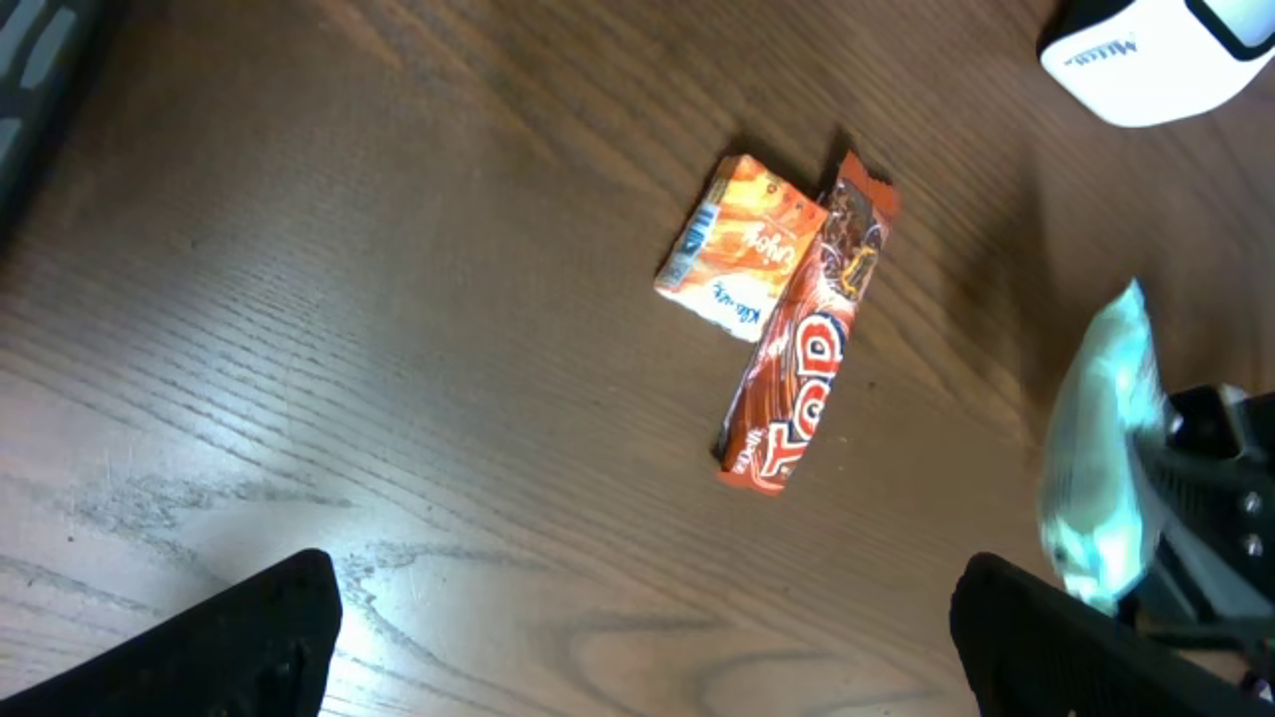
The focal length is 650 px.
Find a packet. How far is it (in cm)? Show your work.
Location: (785, 387)
Endpoints: (745, 486), (871, 178)
Apparent span = sqrt((871 - 745)^2 + (486 - 178)^2) = 333 px
Actual span: about 16.9 cm
Distance = focal length * actual span / apparent span = 650 * 16.9 / 333 = 33.0 cm
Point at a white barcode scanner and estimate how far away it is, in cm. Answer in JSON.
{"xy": [1152, 58], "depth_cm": 31.9}
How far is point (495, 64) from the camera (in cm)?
27.2
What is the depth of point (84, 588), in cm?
27.0
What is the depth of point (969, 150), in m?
0.35
